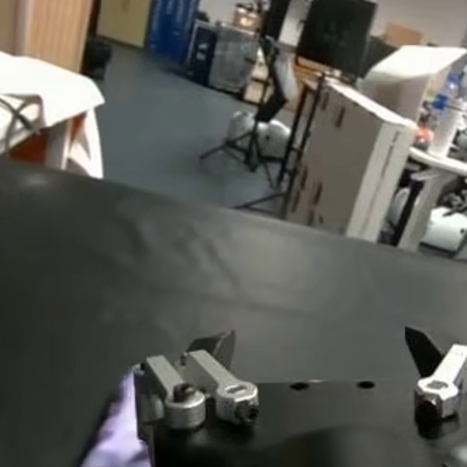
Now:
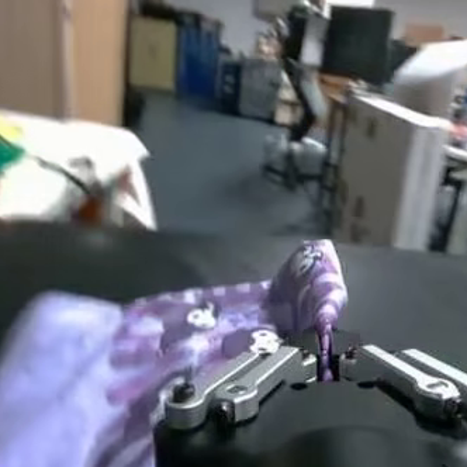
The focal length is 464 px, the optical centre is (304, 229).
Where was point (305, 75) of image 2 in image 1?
[281, 55]
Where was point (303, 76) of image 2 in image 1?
[278, 56]
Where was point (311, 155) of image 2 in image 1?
[276, 137]
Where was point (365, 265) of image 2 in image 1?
[316, 248]
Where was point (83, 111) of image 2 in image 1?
[40, 52]
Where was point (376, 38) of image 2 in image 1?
[356, 30]
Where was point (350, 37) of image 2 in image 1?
[331, 24]
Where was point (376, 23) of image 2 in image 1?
[358, 14]
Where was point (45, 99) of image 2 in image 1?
[0, 33]
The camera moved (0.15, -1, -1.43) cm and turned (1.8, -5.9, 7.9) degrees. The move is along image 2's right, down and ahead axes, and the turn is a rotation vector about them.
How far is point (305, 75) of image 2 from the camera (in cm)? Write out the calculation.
Same point in image 1: (281, 55)
Lens distortion: small
Corrected for the turn = (281, 55) rotated by (-1.8, 5.9, -7.9) degrees = (306, 73)
Disparity in y = 73 − 75 = -2 px, too small to triangulate
Depth ≈ 361.5 cm
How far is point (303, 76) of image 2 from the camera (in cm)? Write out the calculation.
Same point in image 1: (278, 56)
Lens distortion: small
Corrected for the turn = (278, 56) rotated by (-1.8, 5.9, -7.9) degrees = (303, 75)
Disparity in y = 75 − 76 = -1 px, too small to triangulate
Depth ≈ 360.6 cm
